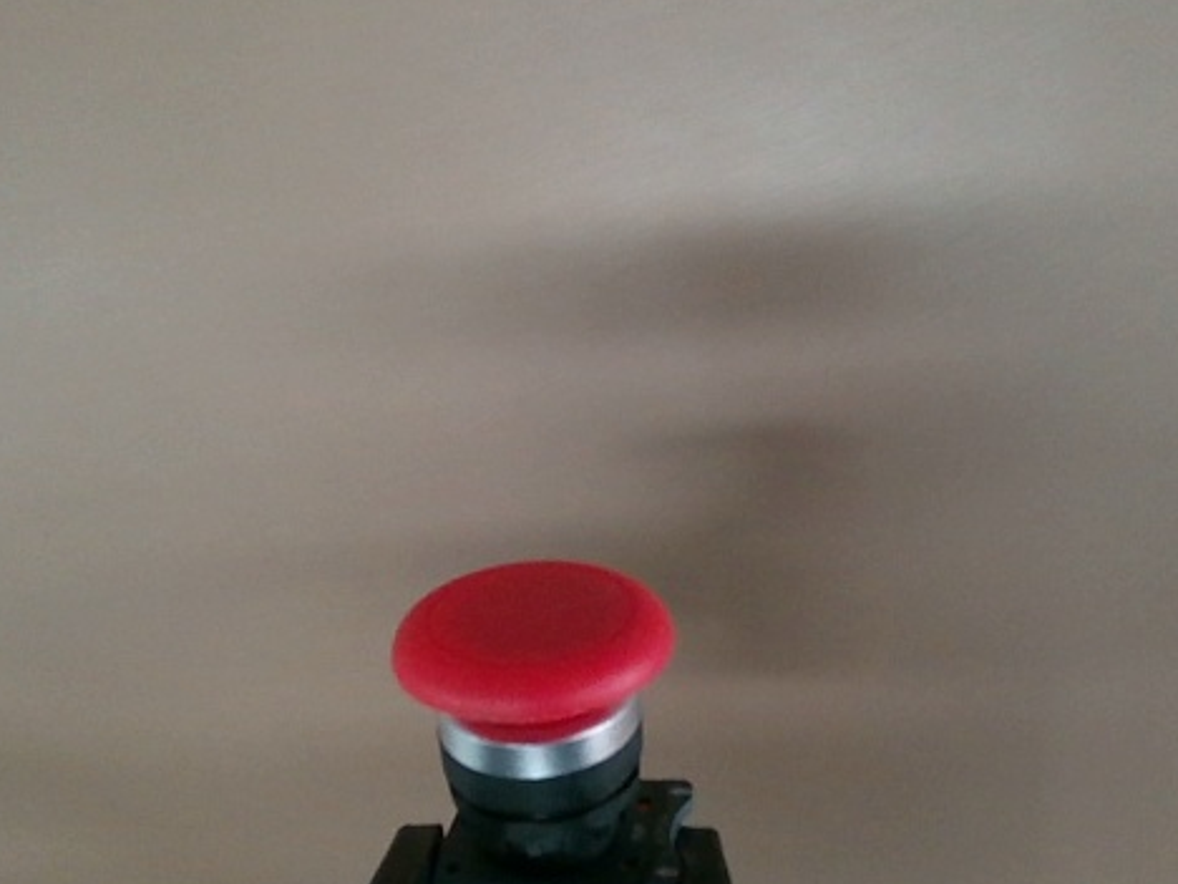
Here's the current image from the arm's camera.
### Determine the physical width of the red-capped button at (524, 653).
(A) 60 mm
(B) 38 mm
(B)

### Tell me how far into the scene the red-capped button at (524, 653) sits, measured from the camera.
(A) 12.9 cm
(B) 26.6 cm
(A)

